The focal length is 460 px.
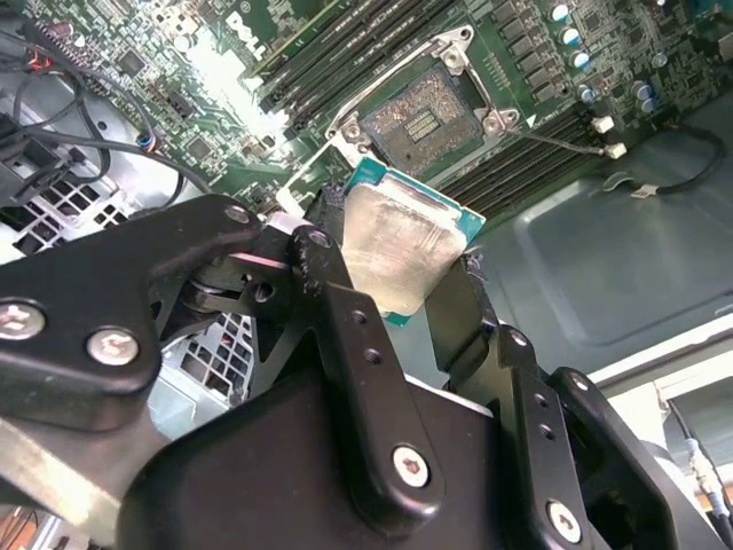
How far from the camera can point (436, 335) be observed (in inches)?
5.61

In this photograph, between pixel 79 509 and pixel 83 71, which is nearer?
pixel 79 509

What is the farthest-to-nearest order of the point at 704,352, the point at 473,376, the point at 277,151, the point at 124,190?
the point at 124,190
the point at 277,151
the point at 704,352
the point at 473,376

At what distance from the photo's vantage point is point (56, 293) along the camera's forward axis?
0.207ft

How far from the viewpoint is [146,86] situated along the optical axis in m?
0.267

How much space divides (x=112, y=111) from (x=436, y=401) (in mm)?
293

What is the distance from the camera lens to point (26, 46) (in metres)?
0.249

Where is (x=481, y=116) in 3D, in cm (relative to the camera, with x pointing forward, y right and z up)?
(27.1, 7.0, 9.4)

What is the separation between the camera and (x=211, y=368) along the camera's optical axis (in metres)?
0.321

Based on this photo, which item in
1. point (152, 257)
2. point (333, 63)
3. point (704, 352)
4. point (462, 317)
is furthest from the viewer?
point (333, 63)

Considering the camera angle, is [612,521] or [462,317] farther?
[462,317]

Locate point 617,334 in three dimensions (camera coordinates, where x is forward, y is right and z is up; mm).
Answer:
(207, 116, -28)

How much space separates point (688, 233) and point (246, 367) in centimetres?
29.7

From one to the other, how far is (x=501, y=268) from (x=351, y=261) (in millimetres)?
166

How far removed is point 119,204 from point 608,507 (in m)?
0.336

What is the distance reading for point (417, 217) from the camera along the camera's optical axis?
141mm

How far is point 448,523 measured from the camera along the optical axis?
0.065 meters

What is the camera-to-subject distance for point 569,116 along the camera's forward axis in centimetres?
27.0

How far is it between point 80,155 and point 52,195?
4.1 cm

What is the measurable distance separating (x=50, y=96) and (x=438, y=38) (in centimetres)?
23.4

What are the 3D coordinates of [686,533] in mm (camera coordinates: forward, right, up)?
(80, 57, -46)

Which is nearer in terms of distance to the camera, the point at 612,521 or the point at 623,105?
the point at 612,521

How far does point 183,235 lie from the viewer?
0.293ft
